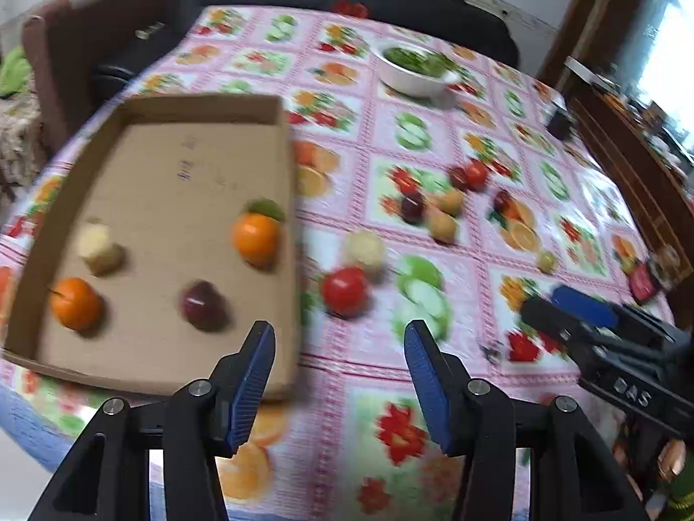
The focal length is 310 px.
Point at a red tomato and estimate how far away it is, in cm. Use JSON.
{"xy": [344, 288], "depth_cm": 20.0}
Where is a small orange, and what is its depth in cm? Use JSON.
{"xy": [254, 231], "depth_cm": 20.3}
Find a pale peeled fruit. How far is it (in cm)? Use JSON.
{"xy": [101, 254], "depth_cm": 17.3}
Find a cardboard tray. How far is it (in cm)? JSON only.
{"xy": [171, 170], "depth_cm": 26.1}
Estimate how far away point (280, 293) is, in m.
0.210
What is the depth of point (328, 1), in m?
1.123
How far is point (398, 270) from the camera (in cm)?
24.9
